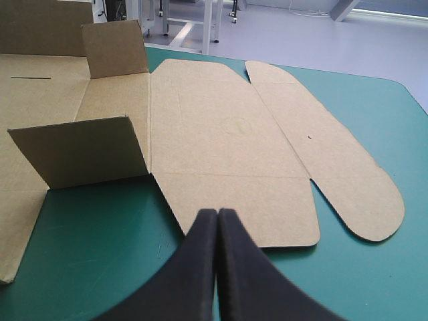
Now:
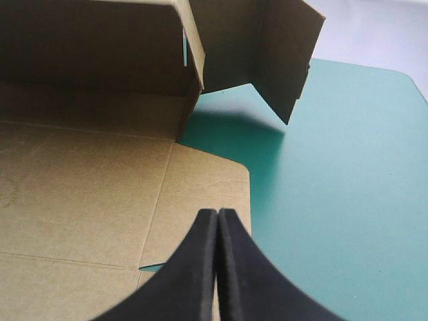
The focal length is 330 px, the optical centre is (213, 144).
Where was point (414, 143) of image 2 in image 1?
[412, 145]
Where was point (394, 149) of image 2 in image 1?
[393, 151]
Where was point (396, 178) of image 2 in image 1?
[397, 180]
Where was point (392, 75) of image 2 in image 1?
[385, 83]
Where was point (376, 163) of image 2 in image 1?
[376, 165]
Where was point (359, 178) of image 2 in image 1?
[359, 180]
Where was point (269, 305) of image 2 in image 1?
on the gripper
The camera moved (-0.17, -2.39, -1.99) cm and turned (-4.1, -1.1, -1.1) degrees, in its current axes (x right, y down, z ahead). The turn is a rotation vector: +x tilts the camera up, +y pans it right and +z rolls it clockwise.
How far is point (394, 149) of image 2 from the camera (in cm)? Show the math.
Match in image 1: (393, 151)
Lens distortion: small
With the camera's turn undone = (393, 151) rotated by (4.1, 1.1, 1.1) degrees = (401, 131)
Disparity in y = 131 − 149 = -18 px
Pixels from centre = 131 − 144 = -13 px
Depth = (focal length × move down − pixels from centre × move ahead) ÷ disparity = (330 × (-2.39) − (-13) × (-1.99)) ÷ (-18) = (-788.7 − 25.87) ÷ (-18) = -814.57 ÷ (-18) = 45.3 cm
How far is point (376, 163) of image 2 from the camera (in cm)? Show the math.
Match in image 1: (376, 165)
Lens distortion: small
With the camera's turn undone = (376, 165) rotated by (4.1, 1.1, 1.1) degrees = (383, 145)
Disparity in y = 145 − 163 = -18 px
Pixels from centre = 145 − 144 = 1 px
Depth = (focal length × move down − pixels from centre × move ahead) ÷ disparity = (330 × (-2.39) − 1 × (-1.99)) ÷ (-18) = (-788.7 − (-1.99)) ÷ (-18) = -786.71 ÷ (-18) = 43.7 cm
